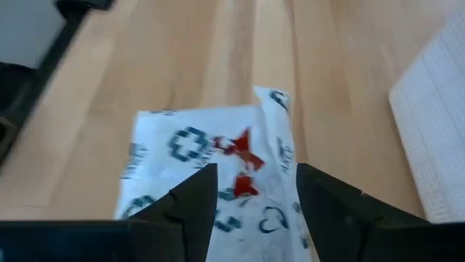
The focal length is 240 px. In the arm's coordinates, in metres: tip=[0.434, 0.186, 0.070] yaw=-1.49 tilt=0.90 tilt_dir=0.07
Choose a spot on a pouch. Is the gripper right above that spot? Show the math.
Pouch: at (188, 145)
Going straight down, the gripper lands at: (252, 184)
Gap right in the image ≈ -0.037 m
Gap up in the image ≈ 0.026 m
Image right, in the arm's axes = (cos(yaw), sin(yaw)) = (cos(-1.49), sin(-1.49)) = (0.081, -0.997)
Image up, in the arm's axes = (-sin(yaw), cos(yaw)) = (0.997, 0.081)
Move = gap right * image right + gap up * image up = -0.037 * (0.081, -0.997) + 0.026 * (0.997, 0.081) = (0.023, 0.039) m
New position = tip + move = (0.434, 0.186) + (0.023, 0.039) = (0.457, 0.225) m
Length of the move = sqrt(0.023^2 + 0.039^2) = 0.045 m
Lined up (within 0.02 m)? 0.045 >= 0.02, so no
